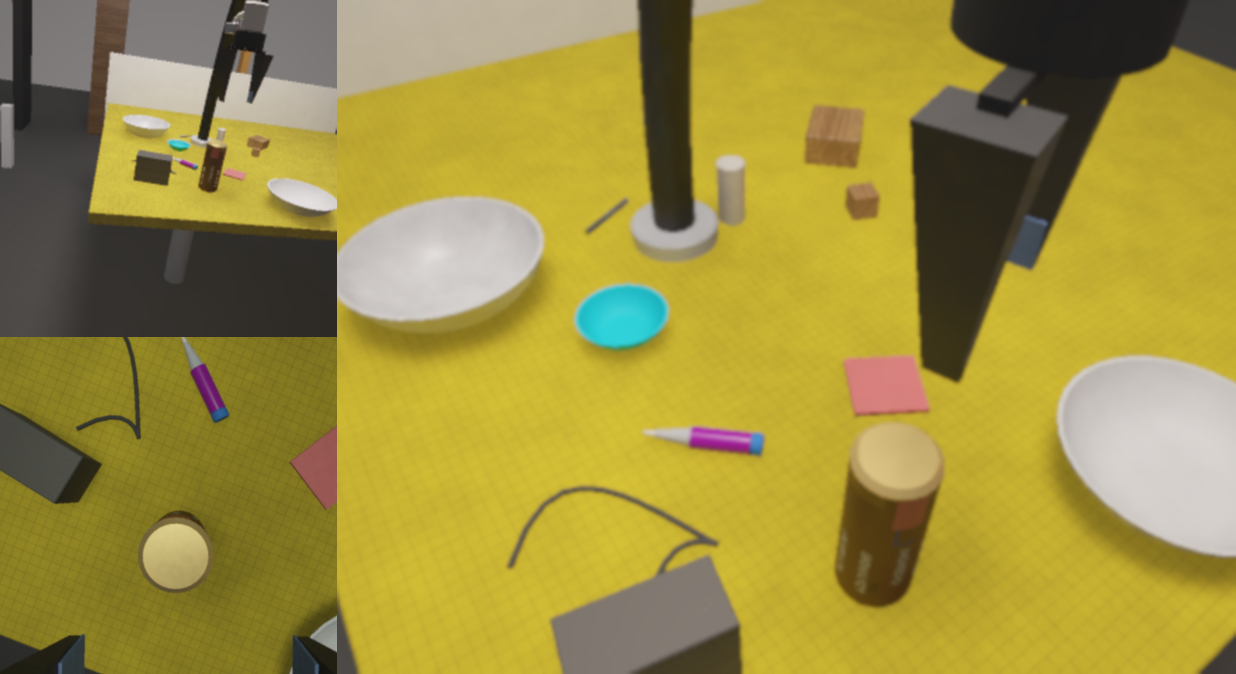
Operator: Which is further into the scene, the tile at <331, 466> or the block at <30, 454>?
Robot: the tile
Operator: does the spot at pixel <234, 492> sit closer to the lens than the can at <176, 552> does
Return a boolean.
Robot: false
Operator: farther from camera: the spot at pixel <279, 504> or the spot at pixel <187, 585>?
Robot: the spot at pixel <279, 504>
Operator: Work out how far the marker at <205, 384> is from the block at <30, 454>.
Robot: ~17.7 centimeters
Operator: Find the distance between the marker at <205, 384> and the camera.
Robot: ~36.9 centimeters
Operator: Depth of the spot at pixel <191, 479> from the viewer?
Robot: ~39.0 centimeters
